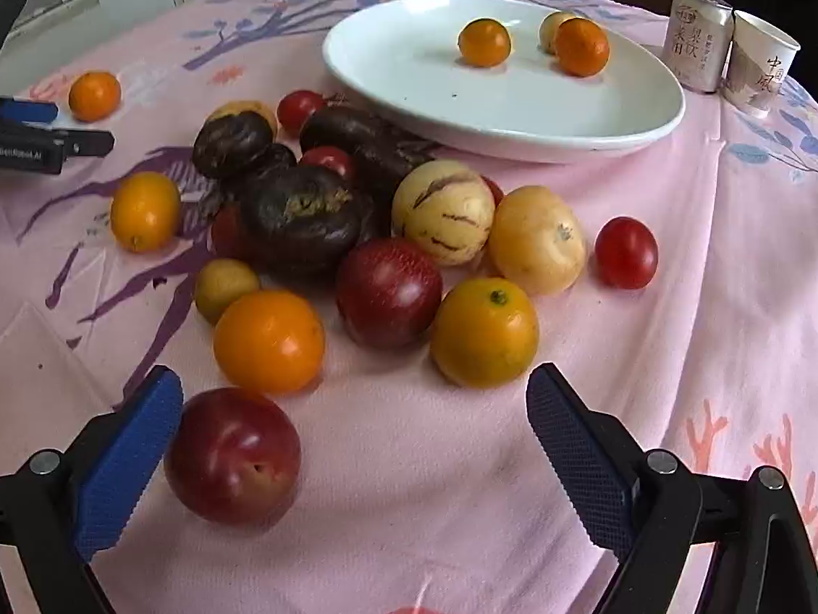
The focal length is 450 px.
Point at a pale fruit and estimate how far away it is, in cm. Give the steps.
Pixel: (444, 208)
Opposite edges: (405, 179), (486, 239)
Apparent span = √((486 - 405)² + (239 - 179)²) = 101 px
Actual span ≈ 3.7 cm
Distance = focal length · actual span / apparent span = 450 · 3.7 / 101 = 16.5 cm
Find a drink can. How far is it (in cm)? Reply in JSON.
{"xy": [701, 24], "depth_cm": 26.3}
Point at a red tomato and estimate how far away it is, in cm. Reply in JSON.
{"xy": [625, 247], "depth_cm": 16.0}
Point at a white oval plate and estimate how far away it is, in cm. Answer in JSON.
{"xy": [395, 51], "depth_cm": 32.8}
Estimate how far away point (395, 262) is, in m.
0.15
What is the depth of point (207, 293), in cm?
16.0
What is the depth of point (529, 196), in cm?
16.2
